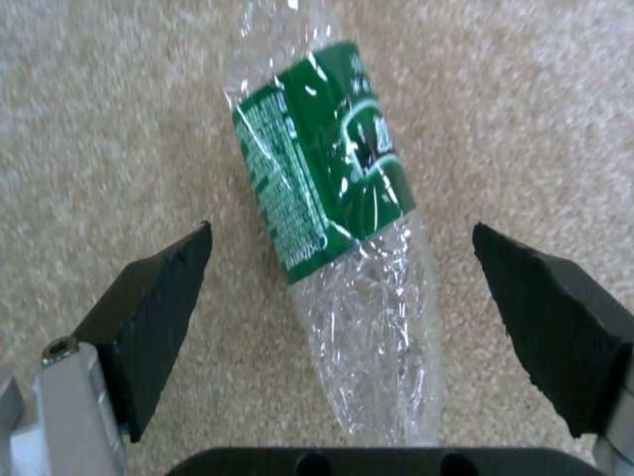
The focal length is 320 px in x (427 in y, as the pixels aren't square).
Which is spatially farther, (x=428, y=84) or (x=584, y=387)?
(x=428, y=84)

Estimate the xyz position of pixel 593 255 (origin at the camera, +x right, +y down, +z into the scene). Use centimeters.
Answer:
(15.2, 0.7, 17.6)

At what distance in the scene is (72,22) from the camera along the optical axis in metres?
0.18

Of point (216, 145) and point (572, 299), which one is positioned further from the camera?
point (216, 145)

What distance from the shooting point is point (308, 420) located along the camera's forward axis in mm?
155

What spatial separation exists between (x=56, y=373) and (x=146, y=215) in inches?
4.51

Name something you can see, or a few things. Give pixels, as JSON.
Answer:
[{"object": "crushed green-labelled bottle", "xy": [331, 198]}]

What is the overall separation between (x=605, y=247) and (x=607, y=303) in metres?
0.13

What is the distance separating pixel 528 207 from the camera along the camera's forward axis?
0.18 meters

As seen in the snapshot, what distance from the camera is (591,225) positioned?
0.593 ft

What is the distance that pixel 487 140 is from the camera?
18.4 centimetres

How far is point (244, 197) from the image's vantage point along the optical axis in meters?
0.17

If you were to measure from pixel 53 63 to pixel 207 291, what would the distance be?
13.2 centimetres

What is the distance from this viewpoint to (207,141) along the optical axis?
17.7 cm

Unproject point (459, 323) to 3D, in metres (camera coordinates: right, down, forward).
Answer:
(0.073, 0.033, 0.167)

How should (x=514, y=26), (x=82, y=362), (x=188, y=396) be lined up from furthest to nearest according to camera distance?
(x=514, y=26), (x=188, y=396), (x=82, y=362)

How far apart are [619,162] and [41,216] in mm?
324

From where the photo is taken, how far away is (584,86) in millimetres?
192
